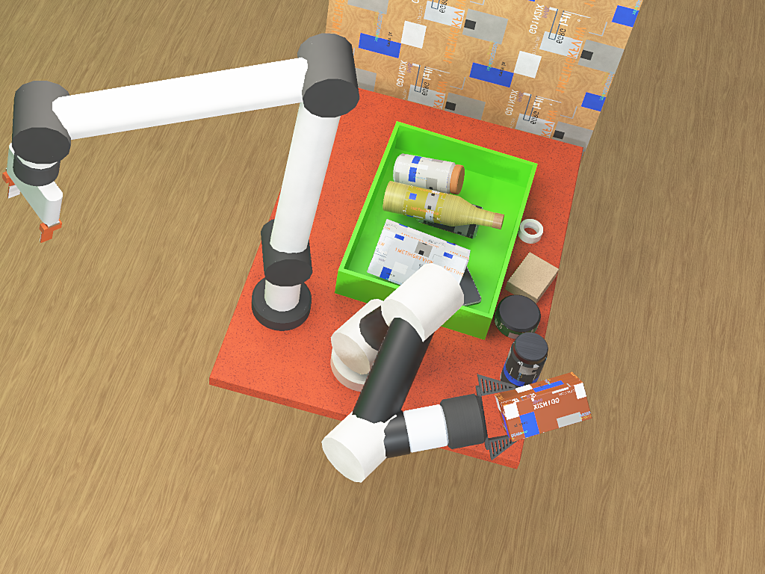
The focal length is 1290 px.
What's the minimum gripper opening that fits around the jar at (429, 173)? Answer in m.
About 0.06 m.

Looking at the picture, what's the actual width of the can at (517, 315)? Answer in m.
About 0.08 m, judging by the image.

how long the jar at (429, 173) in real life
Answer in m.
Best guess, 0.14 m.

